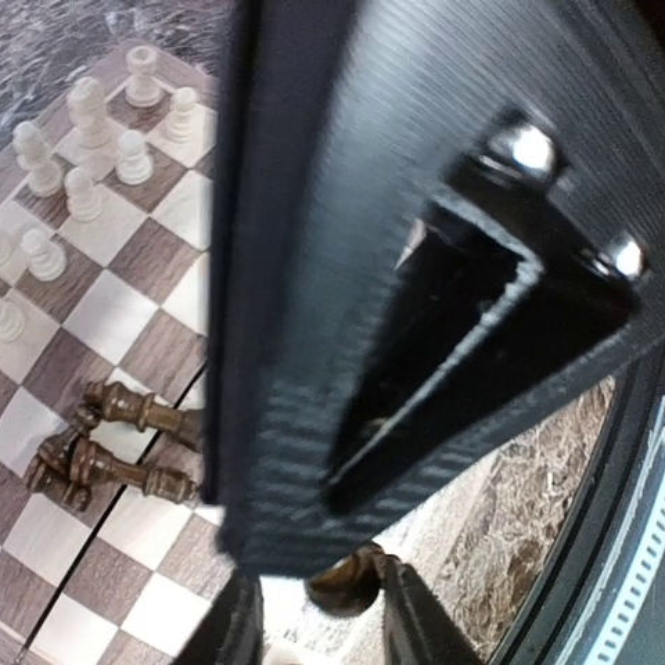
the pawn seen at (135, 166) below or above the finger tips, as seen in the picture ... above
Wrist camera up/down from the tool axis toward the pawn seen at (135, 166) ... up
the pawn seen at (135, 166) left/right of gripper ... left
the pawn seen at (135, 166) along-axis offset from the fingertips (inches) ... 6
